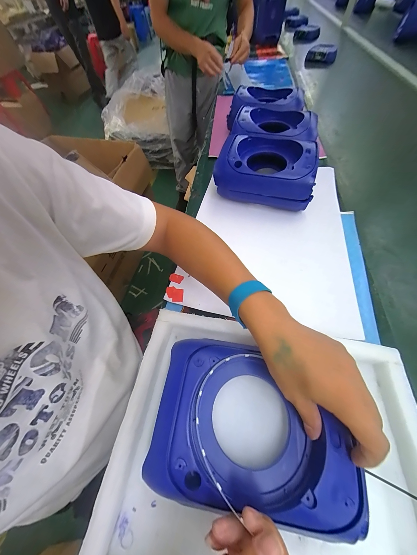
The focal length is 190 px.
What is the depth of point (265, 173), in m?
0.430
